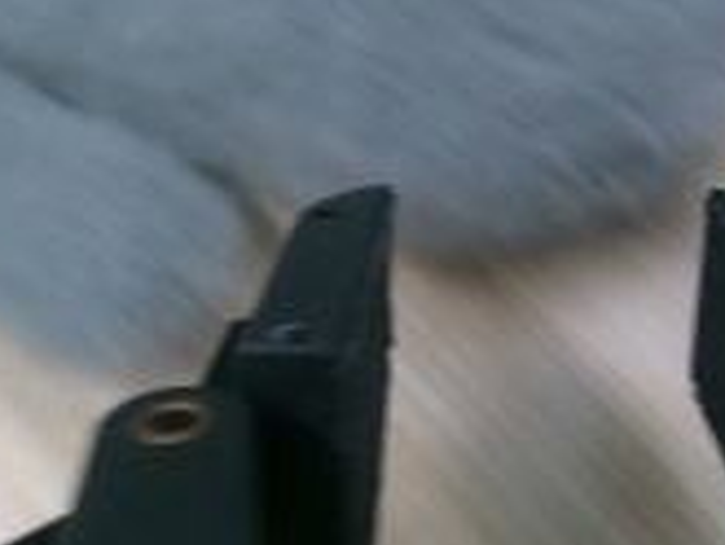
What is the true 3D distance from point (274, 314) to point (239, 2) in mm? Approx. 63 mm.
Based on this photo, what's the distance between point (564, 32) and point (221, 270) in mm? Approx. 54 mm.
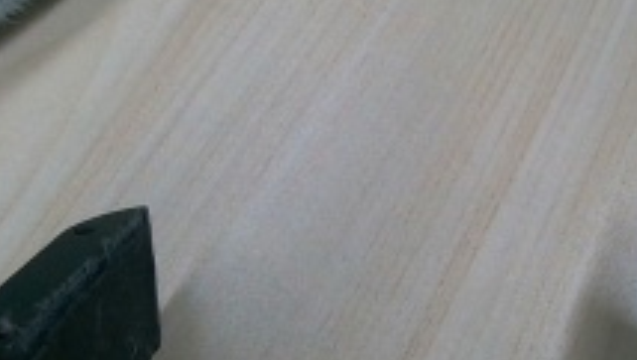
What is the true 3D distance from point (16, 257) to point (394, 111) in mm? Approx. 73 mm.
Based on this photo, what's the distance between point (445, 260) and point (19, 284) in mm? Approx. 67 mm.
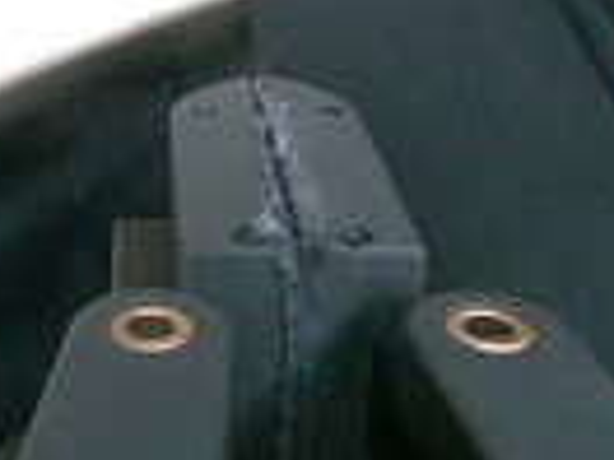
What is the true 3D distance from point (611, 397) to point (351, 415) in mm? Approx. 23 mm.
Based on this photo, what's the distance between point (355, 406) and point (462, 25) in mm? Approx. 99 mm.
